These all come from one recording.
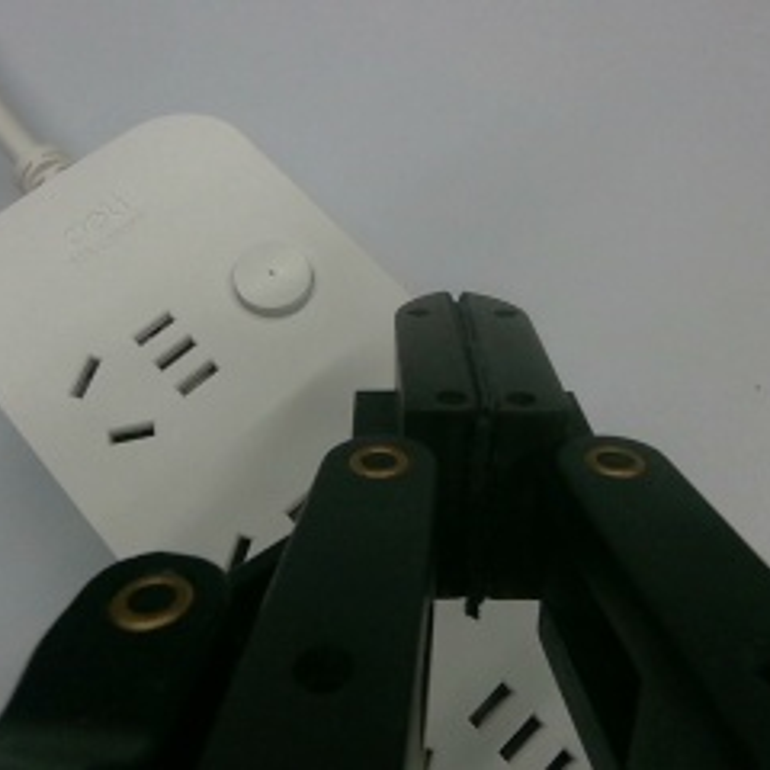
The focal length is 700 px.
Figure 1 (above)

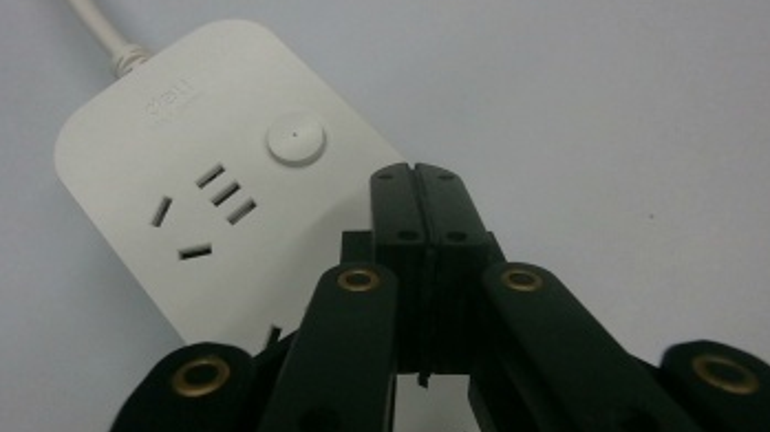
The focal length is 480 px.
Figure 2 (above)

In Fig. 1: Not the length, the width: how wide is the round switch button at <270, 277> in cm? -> 1.4
